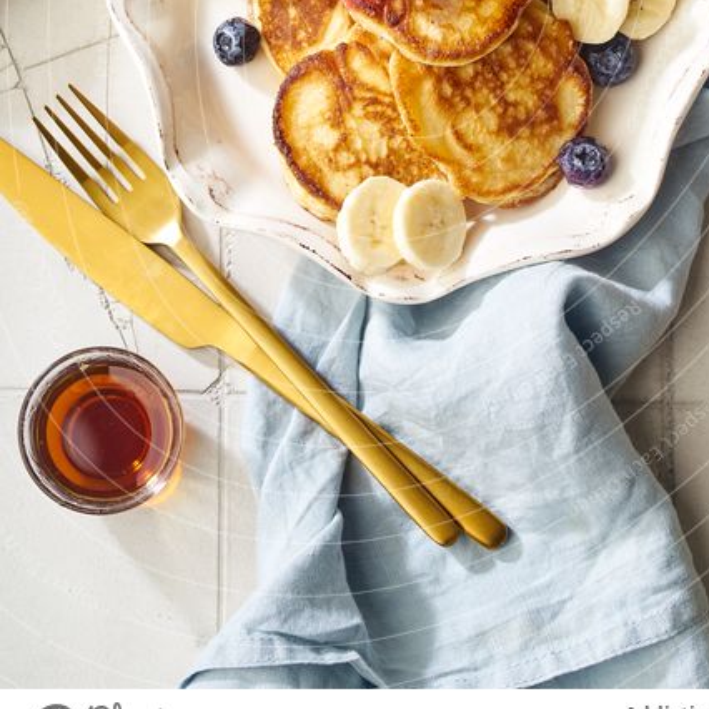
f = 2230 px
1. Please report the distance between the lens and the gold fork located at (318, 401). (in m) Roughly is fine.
0.85 metres
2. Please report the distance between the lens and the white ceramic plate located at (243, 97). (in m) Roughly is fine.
0.87 metres
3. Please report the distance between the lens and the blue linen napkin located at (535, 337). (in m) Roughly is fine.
0.83 metres
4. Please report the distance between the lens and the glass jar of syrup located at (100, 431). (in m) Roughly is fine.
0.85 metres
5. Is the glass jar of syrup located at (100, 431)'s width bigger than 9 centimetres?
no
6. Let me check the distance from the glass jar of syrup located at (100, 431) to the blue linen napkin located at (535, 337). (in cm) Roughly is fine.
17 centimetres
